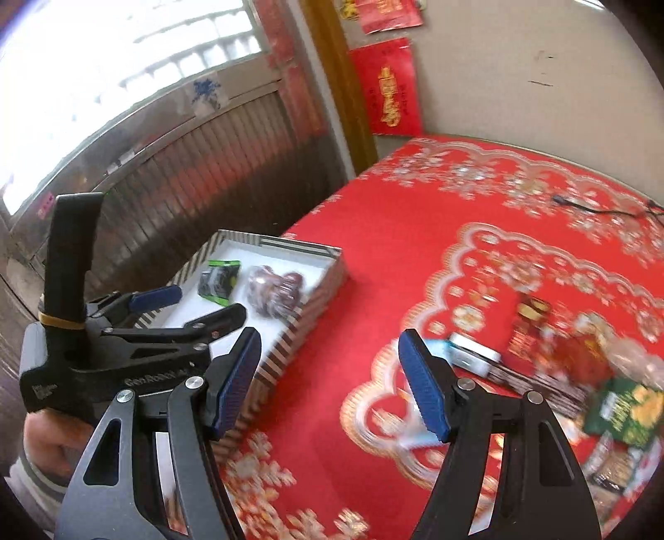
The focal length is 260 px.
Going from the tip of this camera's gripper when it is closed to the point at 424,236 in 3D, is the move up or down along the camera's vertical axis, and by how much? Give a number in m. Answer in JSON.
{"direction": "up", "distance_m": 0.078}

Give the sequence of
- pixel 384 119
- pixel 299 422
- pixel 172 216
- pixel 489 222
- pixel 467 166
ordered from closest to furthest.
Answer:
pixel 299 422 < pixel 489 222 < pixel 467 166 < pixel 172 216 < pixel 384 119

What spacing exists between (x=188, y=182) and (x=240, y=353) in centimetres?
44.4

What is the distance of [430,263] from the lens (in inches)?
10.18

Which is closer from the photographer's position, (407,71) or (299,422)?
(299,422)

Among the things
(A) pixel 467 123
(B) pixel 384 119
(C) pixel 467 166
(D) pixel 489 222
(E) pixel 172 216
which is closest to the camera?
(D) pixel 489 222

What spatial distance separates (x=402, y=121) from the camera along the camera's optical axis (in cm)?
53.6

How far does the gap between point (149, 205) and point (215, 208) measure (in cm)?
14.2

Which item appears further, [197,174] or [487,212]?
[197,174]

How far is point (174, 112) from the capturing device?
328 millimetres

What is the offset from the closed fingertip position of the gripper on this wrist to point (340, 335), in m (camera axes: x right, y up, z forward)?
(0.009, -0.022, 0.102)

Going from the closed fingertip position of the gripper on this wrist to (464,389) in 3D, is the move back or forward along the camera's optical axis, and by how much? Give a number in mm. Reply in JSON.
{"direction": "back", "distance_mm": 59}

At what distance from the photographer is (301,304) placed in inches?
8.59

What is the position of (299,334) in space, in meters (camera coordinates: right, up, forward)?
(-0.027, -0.056, 0.223)

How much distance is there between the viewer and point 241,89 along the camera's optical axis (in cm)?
40.1

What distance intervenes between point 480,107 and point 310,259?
1.649 ft

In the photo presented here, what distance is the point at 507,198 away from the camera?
0.291 m

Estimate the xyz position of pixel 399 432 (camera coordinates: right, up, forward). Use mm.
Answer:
(51, -117, 156)

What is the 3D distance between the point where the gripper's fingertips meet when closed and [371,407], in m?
0.089

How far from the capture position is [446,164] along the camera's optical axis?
0.395 metres

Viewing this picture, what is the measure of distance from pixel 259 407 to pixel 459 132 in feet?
2.114

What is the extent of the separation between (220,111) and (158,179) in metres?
0.177

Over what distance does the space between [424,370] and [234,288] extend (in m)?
0.280

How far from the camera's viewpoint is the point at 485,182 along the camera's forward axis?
1.083ft

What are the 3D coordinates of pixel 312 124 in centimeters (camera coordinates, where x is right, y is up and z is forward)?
(-4.2, 37.1, 57.0)

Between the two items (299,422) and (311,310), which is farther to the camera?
(311,310)

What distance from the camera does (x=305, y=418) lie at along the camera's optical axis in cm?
18.3
